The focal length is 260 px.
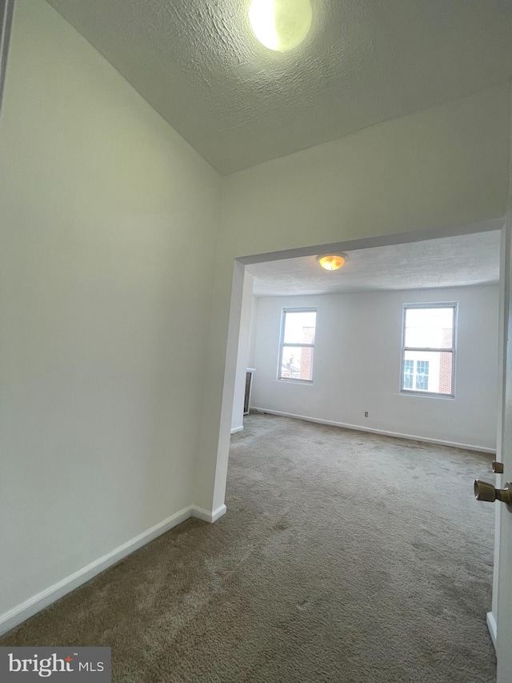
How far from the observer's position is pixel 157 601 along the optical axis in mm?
1315

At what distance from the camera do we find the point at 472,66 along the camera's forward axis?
4.07 feet

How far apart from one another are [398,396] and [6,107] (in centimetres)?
560

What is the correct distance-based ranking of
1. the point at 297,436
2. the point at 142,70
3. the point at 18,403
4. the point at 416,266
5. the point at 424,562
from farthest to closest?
the point at 297,436
the point at 416,266
the point at 424,562
the point at 142,70
the point at 18,403

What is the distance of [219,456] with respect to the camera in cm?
201

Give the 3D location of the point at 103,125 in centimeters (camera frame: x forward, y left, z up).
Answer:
(138, 81, 114)

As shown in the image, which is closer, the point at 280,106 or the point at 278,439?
the point at 280,106

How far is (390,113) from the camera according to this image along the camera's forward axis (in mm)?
1517

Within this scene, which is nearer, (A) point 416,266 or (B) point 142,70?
(B) point 142,70

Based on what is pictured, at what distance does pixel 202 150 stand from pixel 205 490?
2.55 meters

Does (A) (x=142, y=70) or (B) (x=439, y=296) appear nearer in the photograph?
(A) (x=142, y=70)

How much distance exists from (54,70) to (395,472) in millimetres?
4356

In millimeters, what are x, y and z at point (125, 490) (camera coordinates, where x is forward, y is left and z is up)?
(1568, 785, -893)

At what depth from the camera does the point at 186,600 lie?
1.34m

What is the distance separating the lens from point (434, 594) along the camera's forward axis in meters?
1.49

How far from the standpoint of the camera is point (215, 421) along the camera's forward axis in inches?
79.5

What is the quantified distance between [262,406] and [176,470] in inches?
176

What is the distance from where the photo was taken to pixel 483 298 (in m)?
4.29

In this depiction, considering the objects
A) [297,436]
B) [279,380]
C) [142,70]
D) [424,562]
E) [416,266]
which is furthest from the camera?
[279,380]

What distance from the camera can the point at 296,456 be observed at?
11.6 ft

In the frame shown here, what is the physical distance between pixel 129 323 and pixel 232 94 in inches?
56.3

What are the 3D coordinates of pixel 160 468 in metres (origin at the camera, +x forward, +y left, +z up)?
(1.78, 0.65, -0.86)

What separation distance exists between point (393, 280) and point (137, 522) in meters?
4.69
